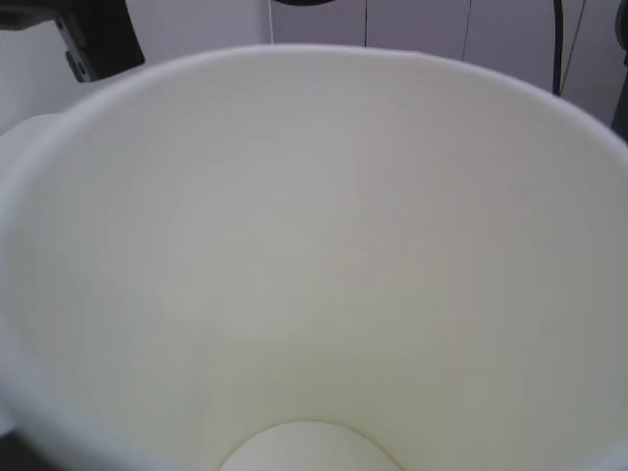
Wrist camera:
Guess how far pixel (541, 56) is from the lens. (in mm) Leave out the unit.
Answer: 1112
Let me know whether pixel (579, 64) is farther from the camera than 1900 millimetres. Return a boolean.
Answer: false
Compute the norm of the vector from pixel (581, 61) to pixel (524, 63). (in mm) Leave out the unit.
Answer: 125
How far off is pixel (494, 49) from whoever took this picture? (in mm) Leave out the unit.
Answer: 1106
